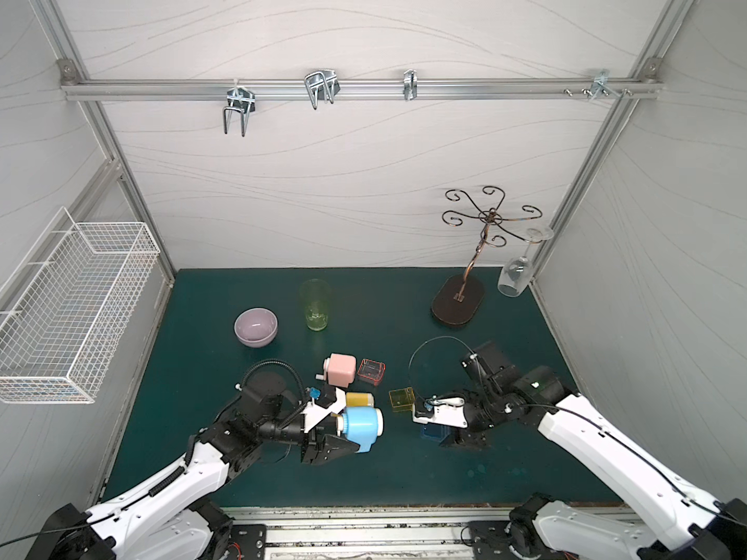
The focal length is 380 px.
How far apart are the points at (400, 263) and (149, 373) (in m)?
0.792
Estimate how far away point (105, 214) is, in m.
0.924
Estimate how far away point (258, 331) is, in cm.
104.9
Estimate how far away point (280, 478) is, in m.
0.852
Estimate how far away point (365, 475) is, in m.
0.846
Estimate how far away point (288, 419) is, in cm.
60.7
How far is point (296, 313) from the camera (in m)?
1.062
